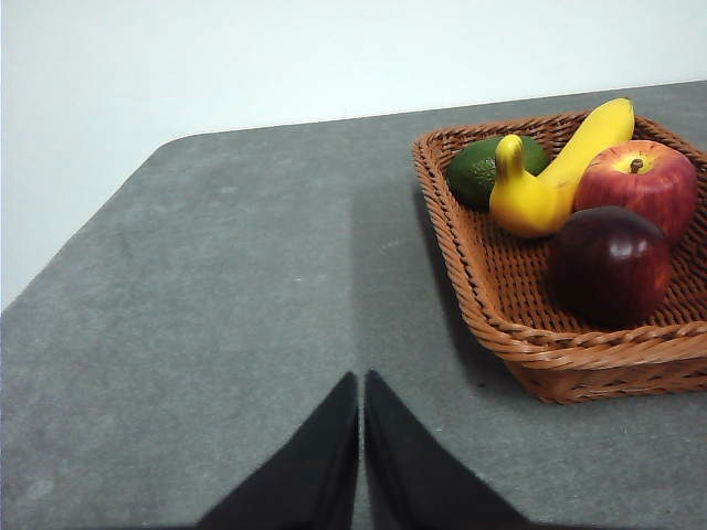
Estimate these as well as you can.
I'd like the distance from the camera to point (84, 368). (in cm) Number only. 31.6
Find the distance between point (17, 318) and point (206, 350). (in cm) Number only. 16.2
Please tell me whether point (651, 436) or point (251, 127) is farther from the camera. point (251, 127)
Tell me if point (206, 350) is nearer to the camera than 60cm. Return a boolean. true
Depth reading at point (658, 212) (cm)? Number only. 29.7
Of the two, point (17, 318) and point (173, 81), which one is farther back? point (173, 81)
